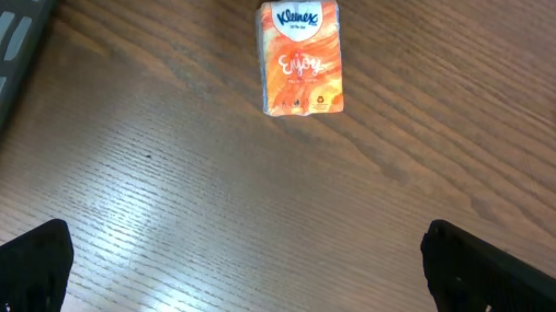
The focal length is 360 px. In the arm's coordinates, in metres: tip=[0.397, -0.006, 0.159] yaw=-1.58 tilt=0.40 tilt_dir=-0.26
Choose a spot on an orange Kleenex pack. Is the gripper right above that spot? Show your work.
Orange Kleenex pack: pixel (298, 20)
Where the gripper would land: (218, 146)
Gap right in the picture: about 0.050 m
Gap up in the picture: about 0.087 m
Picture right, in the arm's axes = (cos(yaw), sin(yaw)) = (cos(-1.58), sin(-1.58)) = (-0.009, -1.000)
Picture up, in the arm's axes = (-sin(yaw), cos(yaw)) = (1.000, -0.009)
Move = gap right * picture right + gap up * picture up = 0.050 * (-0.009, -1.000) + 0.087 * (1.000, -0.009) = (0.087, -0.051) m
Target = tip + move = (0.397, -0.006) + (0.087, -0.051) = (0.484, -0.057) m
Length of the move = sqrt(0.087^2 + (-0.051)^2) = 0.101 m
Lined up (within 0.02 m)? 0.101 >= 0.02, so no
